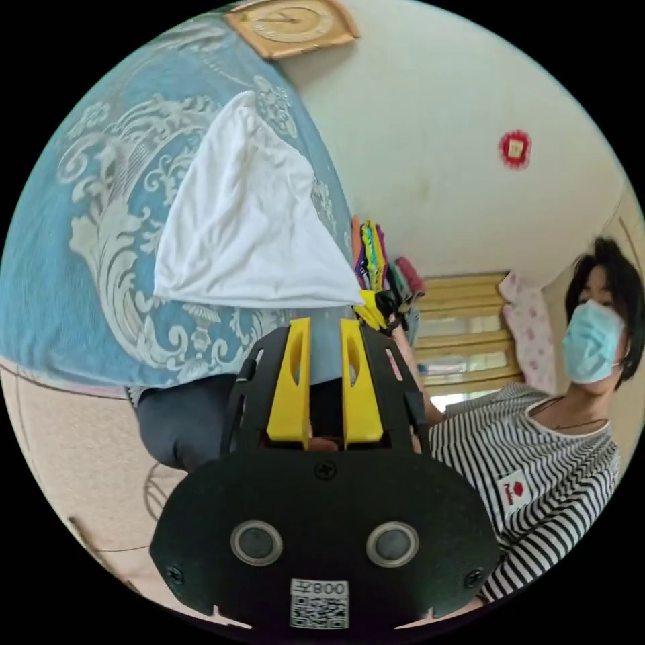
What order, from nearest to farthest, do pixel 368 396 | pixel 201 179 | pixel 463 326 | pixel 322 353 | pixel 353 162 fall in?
pixel 368 396
pixel 201 179
pixel 322 353
pixel 353 162
pixel 463 326

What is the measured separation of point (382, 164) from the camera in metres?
0.965

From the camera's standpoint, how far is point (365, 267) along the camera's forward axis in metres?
1.347

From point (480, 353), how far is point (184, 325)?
9.455 feet

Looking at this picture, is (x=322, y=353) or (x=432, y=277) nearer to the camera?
(x=322, y=353)

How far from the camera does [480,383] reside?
1890 millimetres

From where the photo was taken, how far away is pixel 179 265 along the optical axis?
169 millimetres

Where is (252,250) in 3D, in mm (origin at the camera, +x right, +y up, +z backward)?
(-119, 130, -286)

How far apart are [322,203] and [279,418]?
921 millimetres

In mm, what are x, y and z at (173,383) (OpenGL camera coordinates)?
(-195, -71, -192)

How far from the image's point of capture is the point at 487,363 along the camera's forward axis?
1.913m

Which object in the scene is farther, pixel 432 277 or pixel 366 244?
pixel 432 277

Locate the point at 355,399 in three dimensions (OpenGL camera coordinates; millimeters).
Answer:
(13, -29, -74)

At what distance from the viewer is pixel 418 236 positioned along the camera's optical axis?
65.40 inches

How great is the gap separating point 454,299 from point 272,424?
2836 millimetres

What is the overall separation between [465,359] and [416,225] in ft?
5.891

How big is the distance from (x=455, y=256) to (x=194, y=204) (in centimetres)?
256.9

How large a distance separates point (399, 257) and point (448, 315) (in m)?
1.038

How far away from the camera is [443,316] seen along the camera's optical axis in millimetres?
2231

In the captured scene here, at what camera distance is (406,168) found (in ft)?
3.190

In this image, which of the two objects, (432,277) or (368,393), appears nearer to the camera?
(368,393)

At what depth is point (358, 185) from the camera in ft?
3.808

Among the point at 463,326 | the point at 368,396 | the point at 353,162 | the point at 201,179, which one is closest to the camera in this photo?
the point at 368,396
